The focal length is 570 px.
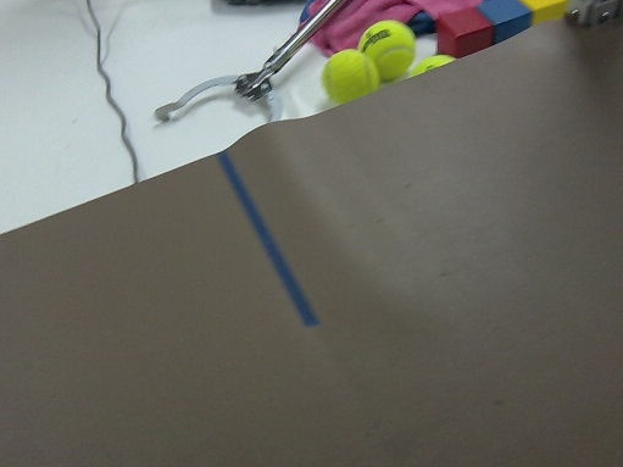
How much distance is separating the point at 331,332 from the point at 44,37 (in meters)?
0.721

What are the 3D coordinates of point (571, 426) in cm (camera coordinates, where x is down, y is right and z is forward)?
(11.0, 14.9, 32.5)

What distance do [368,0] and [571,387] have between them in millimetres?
586

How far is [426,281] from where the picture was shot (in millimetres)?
395

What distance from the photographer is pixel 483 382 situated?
34.7cm

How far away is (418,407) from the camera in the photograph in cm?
34.2

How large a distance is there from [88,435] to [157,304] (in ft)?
0.318

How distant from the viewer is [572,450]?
0.318 metres

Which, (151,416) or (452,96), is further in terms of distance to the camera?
(452,96)

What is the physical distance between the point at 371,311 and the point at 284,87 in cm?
40.8

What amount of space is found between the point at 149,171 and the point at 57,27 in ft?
1.278

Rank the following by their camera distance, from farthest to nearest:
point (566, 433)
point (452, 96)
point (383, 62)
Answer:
point (383, 62)
point (452, 96)
point (566, 433)

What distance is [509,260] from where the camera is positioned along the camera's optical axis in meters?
0.398

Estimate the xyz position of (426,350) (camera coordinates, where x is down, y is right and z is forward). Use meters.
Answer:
(0.075, 0.073, 0.364)

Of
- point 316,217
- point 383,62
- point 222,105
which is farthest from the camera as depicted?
point 222,105

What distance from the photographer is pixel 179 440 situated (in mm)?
346

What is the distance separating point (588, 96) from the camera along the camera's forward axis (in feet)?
1.606

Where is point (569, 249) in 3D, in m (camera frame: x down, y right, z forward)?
(0.011, 0.181, 0.398)

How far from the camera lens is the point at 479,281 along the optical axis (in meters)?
0.390

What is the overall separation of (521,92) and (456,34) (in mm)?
186

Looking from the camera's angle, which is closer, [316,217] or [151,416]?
[151,416]

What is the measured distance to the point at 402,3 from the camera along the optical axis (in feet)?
2.460

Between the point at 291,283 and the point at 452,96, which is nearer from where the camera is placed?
the point at 291,283
